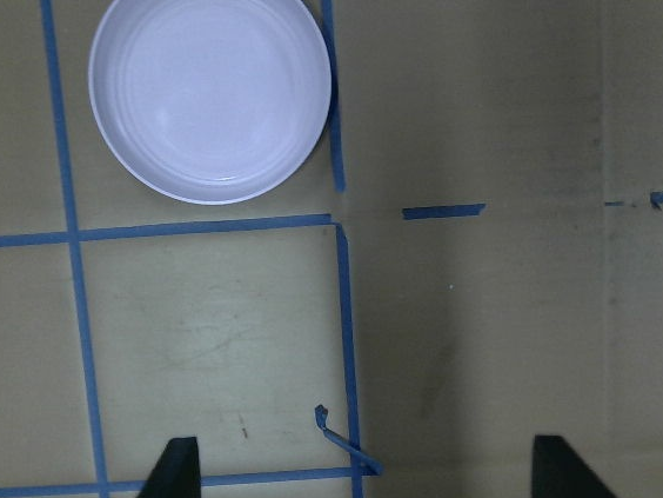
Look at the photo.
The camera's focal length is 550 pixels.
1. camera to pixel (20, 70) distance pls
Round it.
I'd say 0.47 m.
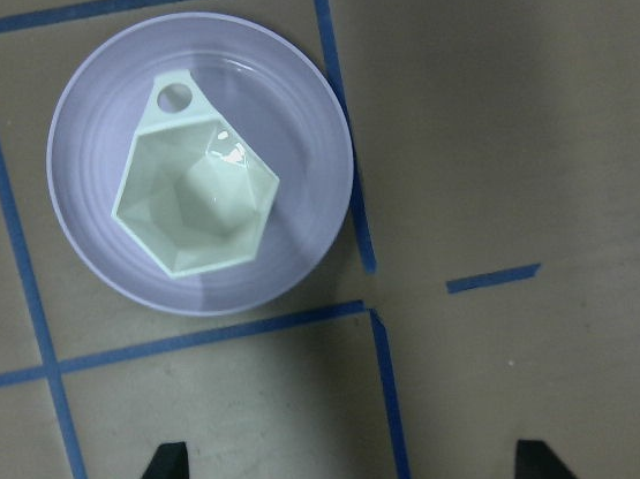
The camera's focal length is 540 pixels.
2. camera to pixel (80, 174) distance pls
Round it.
I'd say 0.37 m.
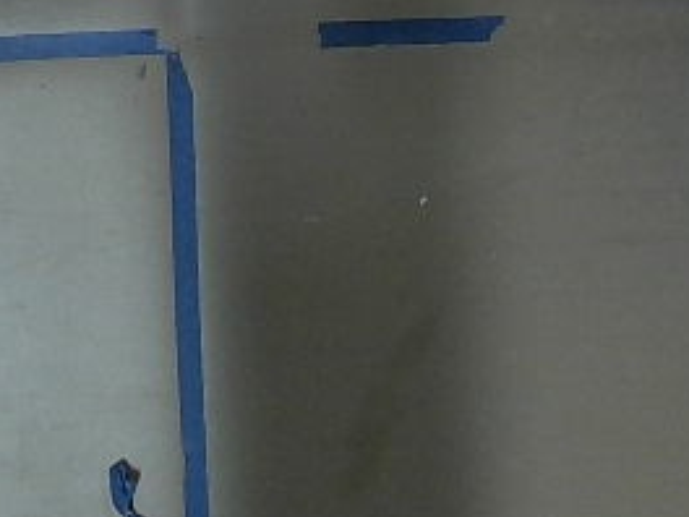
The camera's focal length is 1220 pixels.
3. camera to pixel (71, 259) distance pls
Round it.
I'd say 0.49 m.
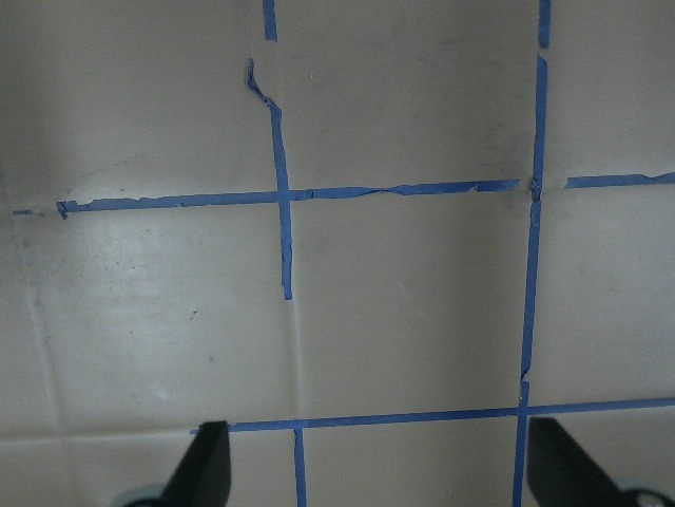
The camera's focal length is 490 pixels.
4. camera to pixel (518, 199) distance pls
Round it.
I'd say 0.46 m.
